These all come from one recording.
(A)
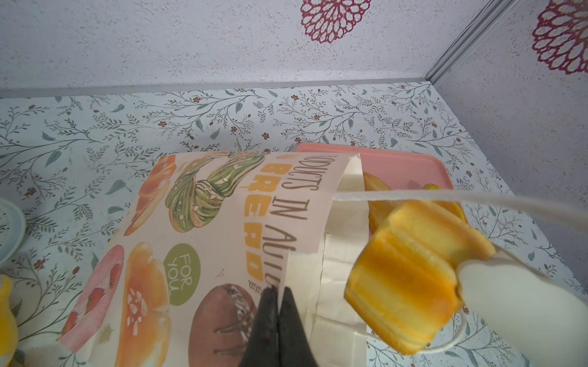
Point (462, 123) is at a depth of 67.3 cm.
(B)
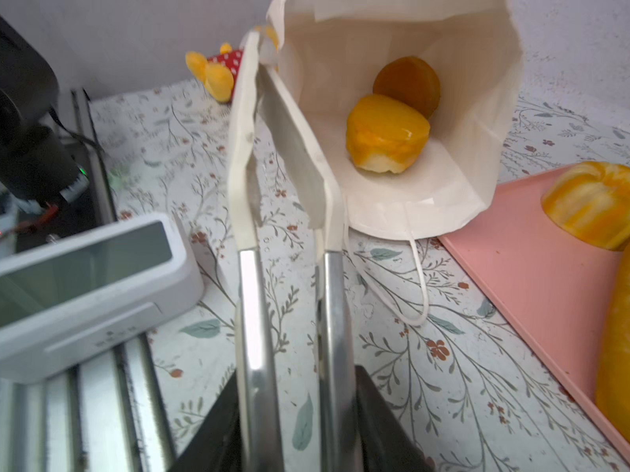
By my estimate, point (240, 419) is 7.2 cm from the camera.
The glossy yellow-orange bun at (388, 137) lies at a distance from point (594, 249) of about 23.2 cm.
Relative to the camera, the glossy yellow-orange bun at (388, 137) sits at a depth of 27.2 cm.
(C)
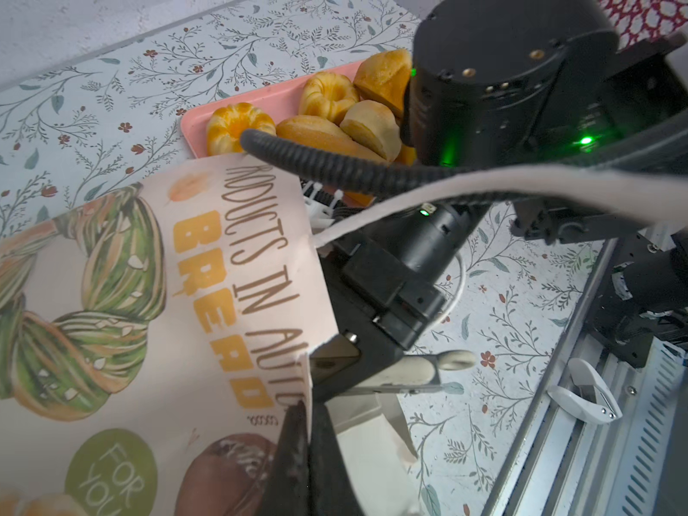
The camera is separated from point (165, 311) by 10.4 cm.
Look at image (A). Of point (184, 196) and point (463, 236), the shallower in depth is point (463, 236).
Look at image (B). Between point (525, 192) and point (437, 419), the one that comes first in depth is point (437, 419).
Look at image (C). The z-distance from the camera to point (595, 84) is 12.9 cm.
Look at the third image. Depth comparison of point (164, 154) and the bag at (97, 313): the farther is point (164, 154).
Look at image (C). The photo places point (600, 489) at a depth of 32.8 cm.
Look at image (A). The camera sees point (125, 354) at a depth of 12.7 cm.
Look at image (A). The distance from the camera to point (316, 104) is 53.5 cm.
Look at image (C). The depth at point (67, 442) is 9.3 cm.
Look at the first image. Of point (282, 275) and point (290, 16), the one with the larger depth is point (290, 16).
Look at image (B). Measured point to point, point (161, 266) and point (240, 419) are 15.0 cm apart.
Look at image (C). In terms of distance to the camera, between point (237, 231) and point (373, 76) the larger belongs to point (373, 76).
